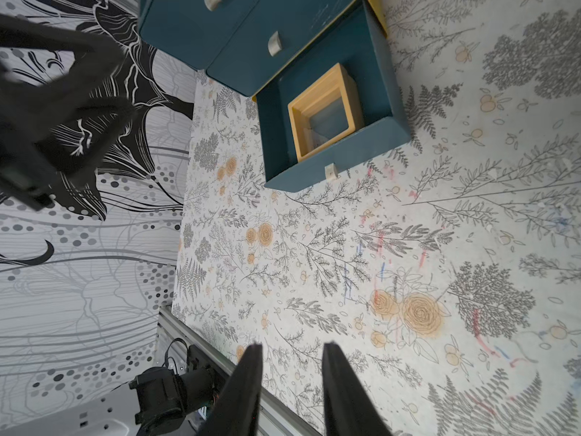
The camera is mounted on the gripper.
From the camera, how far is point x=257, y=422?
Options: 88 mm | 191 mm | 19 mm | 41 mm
88 mm

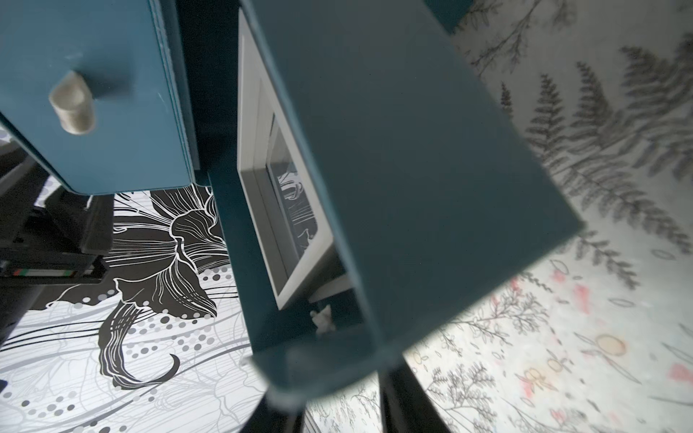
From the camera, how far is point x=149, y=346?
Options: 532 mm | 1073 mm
532 mm

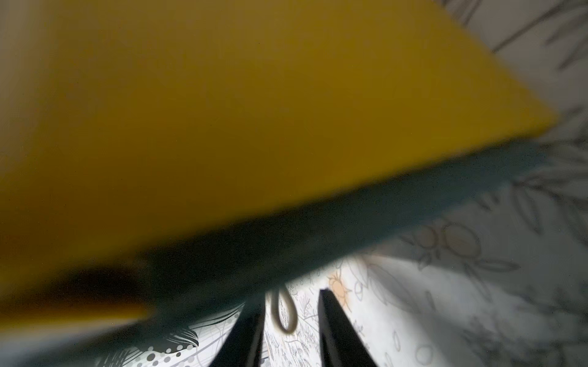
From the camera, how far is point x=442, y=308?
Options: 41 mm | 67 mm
67 mm

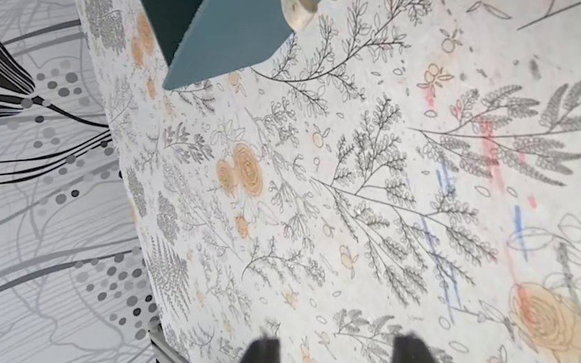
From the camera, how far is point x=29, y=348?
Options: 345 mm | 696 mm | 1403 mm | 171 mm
696 mm

